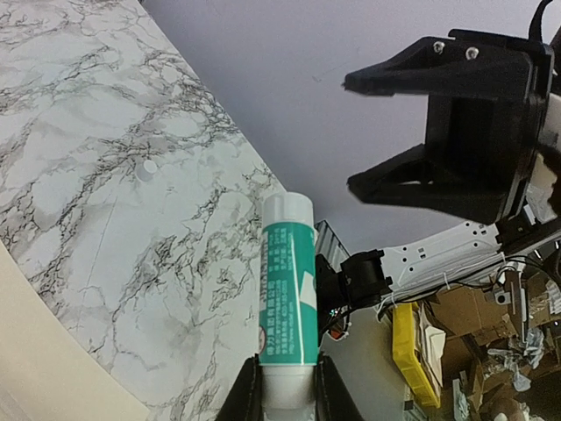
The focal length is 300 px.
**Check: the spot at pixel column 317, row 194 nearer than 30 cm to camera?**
nope

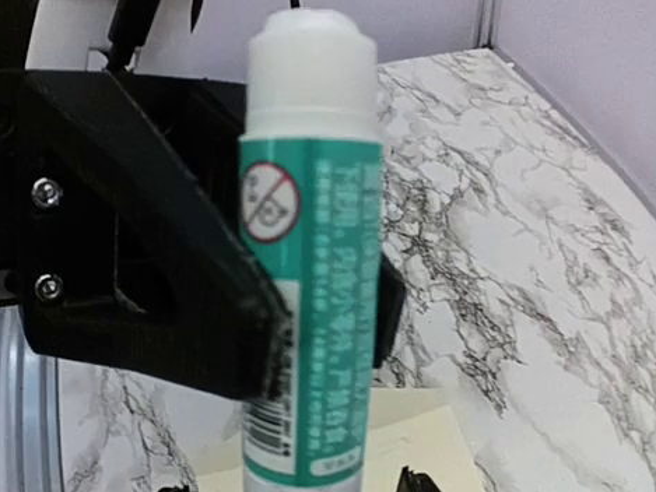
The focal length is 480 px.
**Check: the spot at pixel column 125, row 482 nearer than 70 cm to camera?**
yep

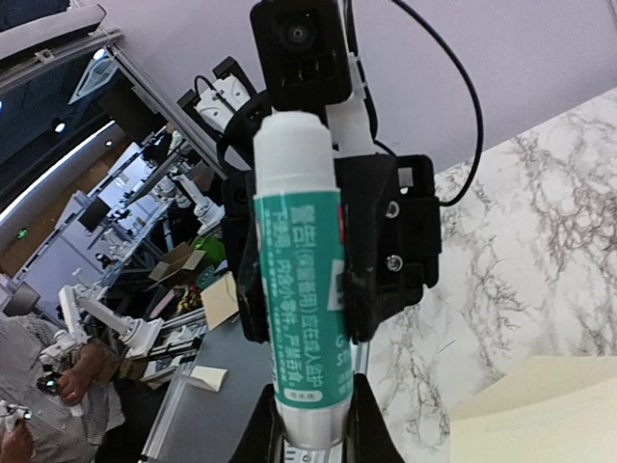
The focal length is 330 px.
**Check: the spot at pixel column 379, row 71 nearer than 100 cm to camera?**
yep

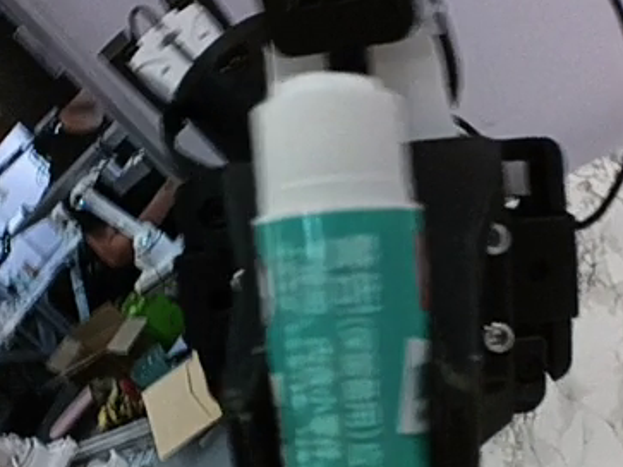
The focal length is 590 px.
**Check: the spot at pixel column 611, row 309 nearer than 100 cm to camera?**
yep

